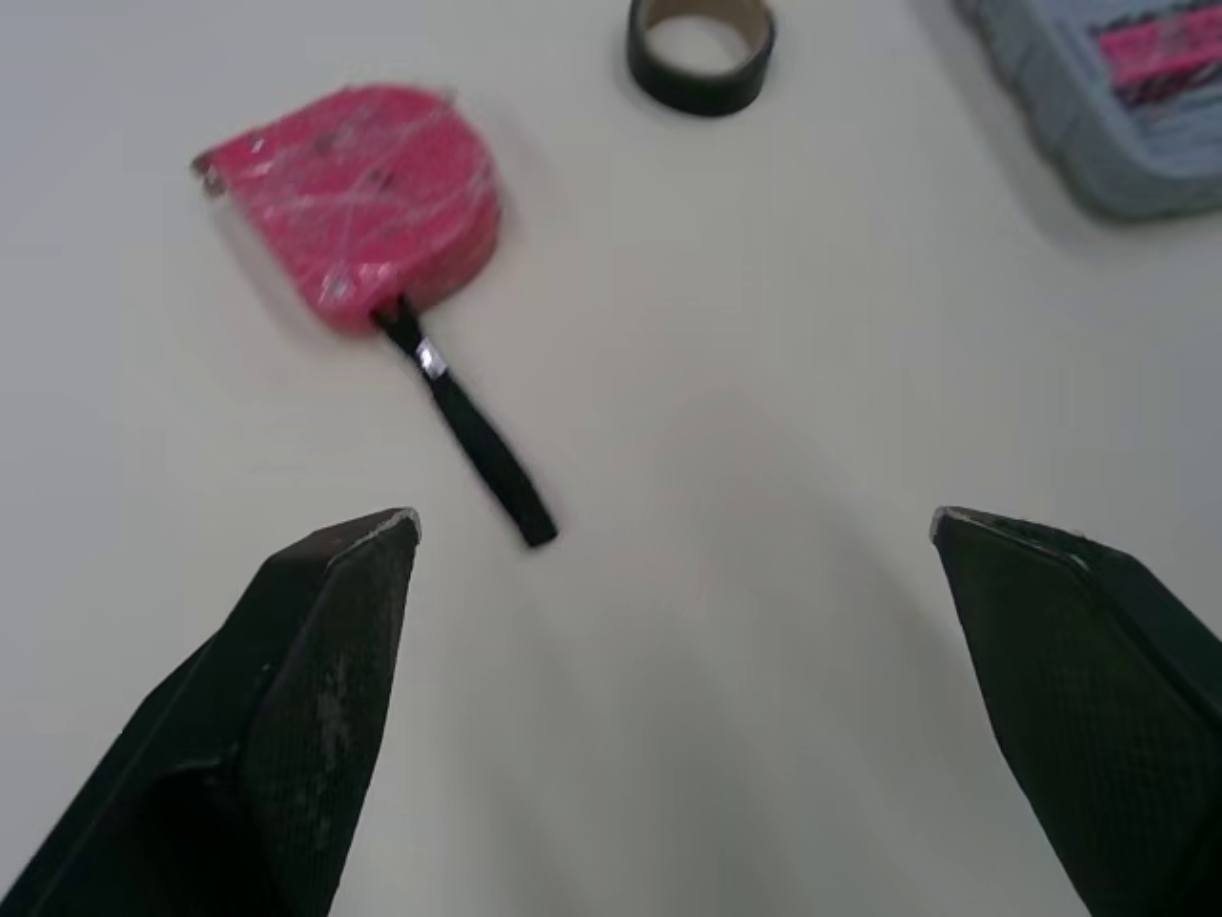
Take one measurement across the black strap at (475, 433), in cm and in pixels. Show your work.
True size ≈ 6.7 cm
Edges: (387, 304), (549, 541)
Size in the image = √((549 - 387)² + (541 - 304)²) = 287 px
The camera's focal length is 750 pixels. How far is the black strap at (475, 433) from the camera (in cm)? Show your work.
Distance = focal length · true size / size in the image = 750 · 6.7 / 287 = 17.5 cm
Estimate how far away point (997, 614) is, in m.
0.086
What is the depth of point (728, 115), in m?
0.210
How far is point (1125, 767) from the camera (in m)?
0.065
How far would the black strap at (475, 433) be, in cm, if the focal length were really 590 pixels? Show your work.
Distance = focal length · true size / size in the image = 590 · 6.7 / 287 = 13.8 cm
